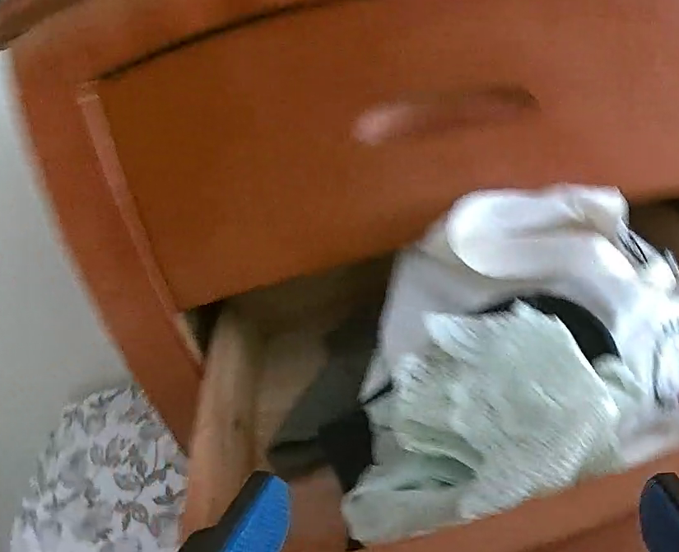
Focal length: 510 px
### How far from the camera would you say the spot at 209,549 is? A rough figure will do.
8 cm

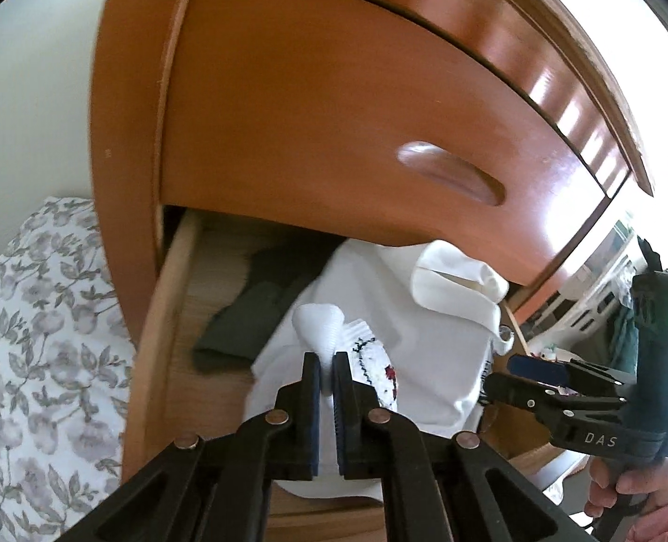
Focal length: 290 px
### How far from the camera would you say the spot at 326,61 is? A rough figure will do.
12 cm

